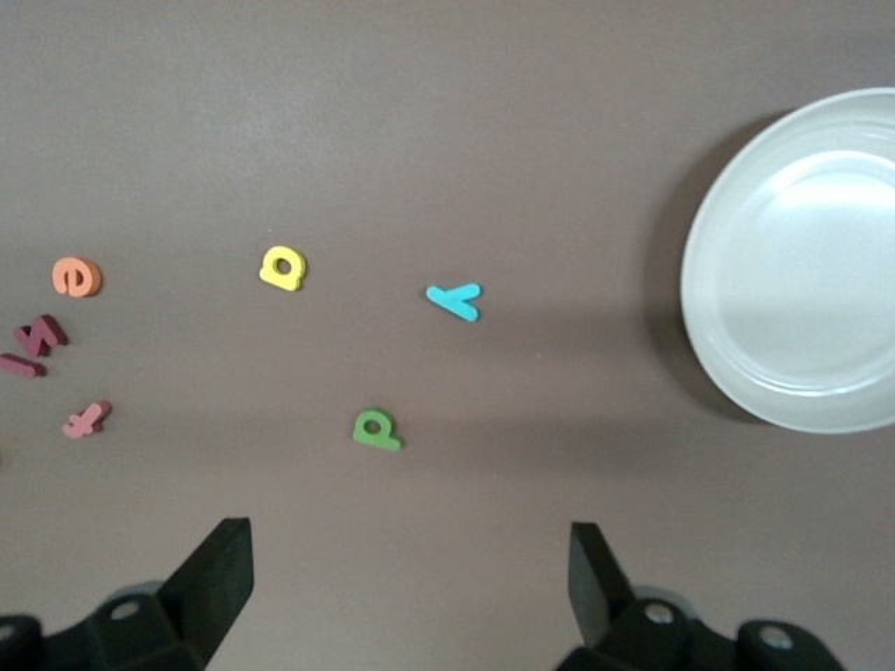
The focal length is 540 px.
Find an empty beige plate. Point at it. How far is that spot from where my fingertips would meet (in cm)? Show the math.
Where the fingertips would meet: at (415, 534), depth ≈ 16.4 cm
Empty beige plate: at (806, 278), depth ≈ 33.0 cm
Forward = object depth - fingertip depth = 33.0 - 16.4 = 16.6 cm
Right of the fingertips ≈ 22.9 cm
Down from the fingertips ≈ -9.6 cm
Distance = √(forward² + right² + down²) = √(16.6² + 22.9² + (-9.6)²) = 29.9 cm
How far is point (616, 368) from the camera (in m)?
0.351
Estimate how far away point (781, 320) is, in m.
0.336
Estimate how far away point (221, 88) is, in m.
0.320
